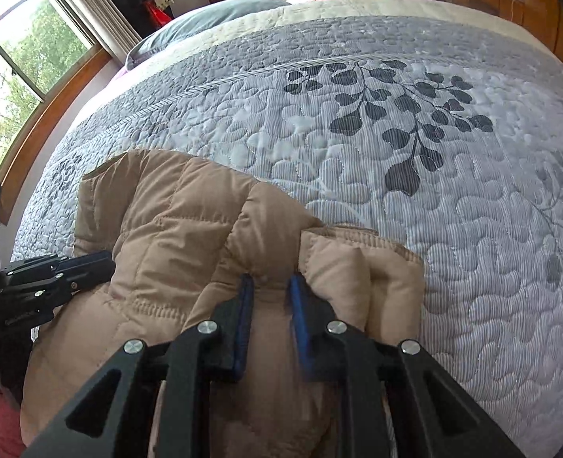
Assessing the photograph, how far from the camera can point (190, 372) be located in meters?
0.056

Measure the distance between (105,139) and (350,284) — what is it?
407 millimetres

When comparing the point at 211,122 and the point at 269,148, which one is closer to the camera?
the point at 269,148

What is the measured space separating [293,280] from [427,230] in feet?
0.266

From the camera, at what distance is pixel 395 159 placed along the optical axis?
0.501 ft

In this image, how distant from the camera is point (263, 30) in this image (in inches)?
11.70

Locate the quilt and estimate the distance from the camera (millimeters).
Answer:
(432, 202), 127 millimeters

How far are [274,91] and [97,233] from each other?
8.11 inches

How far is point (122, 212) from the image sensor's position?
152mm

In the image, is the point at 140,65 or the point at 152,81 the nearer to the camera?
the point at 152,81

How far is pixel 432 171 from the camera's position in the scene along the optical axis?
0.140 m

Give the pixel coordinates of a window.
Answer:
(5,63)

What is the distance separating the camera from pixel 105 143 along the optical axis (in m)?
0.290

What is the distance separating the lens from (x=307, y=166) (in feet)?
0.534

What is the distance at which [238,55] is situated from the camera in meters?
0.273

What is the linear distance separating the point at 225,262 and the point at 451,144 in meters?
0.177

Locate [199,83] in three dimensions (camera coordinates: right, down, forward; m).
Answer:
(-0.108, -0.192, 0.264)

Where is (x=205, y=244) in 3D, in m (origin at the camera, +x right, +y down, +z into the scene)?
(-0.036, 0.007, 0.112)

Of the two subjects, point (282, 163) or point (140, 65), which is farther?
point (140, 65)
